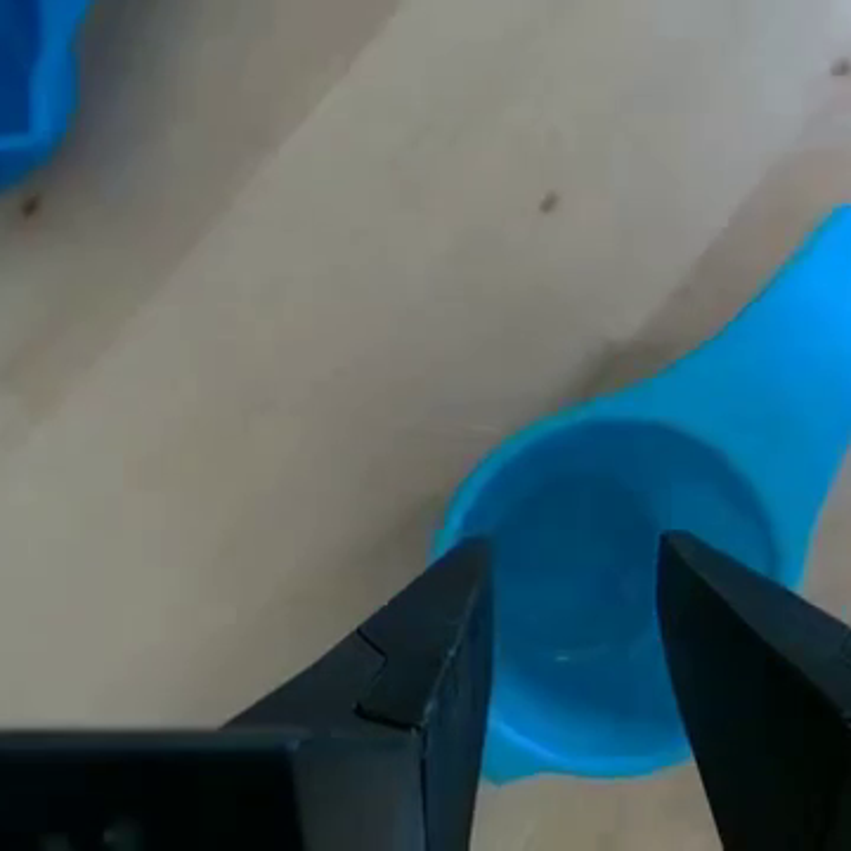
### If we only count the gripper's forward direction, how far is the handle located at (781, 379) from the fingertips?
About 50 millimetres.

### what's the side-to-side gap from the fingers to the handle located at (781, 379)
Right by 44 millimetres.

